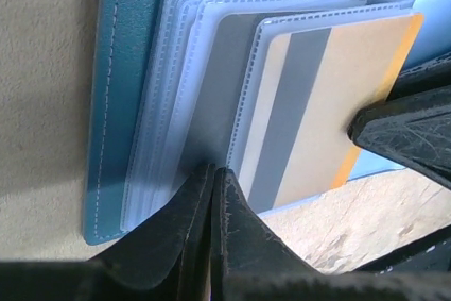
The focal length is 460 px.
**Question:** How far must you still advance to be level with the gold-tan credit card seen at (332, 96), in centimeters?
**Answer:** 1.8 centimeters.

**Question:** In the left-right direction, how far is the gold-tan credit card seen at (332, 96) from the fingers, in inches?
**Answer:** 1.5 inches right.

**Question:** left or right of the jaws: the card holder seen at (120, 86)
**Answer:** Left.

